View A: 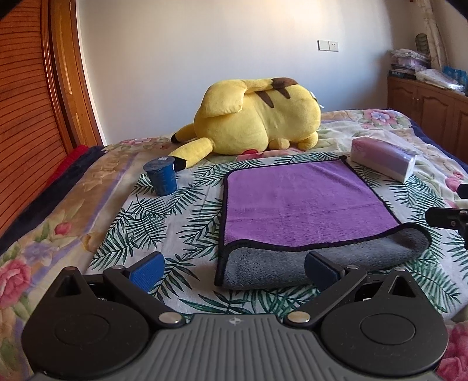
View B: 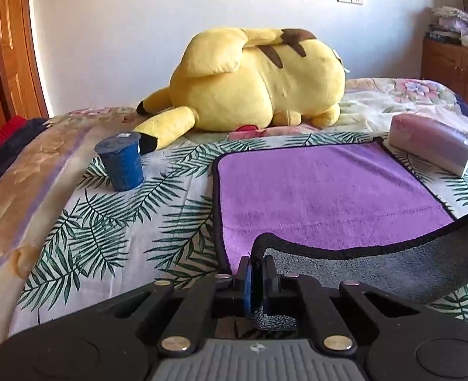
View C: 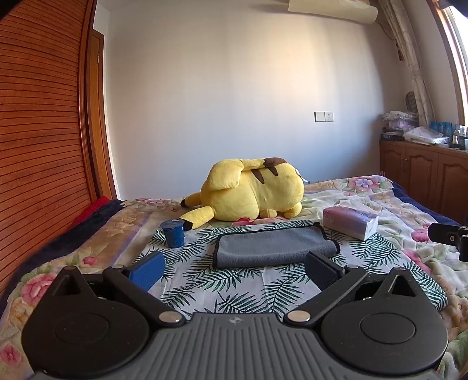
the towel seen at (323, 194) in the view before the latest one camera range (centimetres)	31.5
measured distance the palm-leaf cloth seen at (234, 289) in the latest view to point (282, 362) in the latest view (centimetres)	38.0
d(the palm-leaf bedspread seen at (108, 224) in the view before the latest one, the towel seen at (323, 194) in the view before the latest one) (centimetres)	26.1
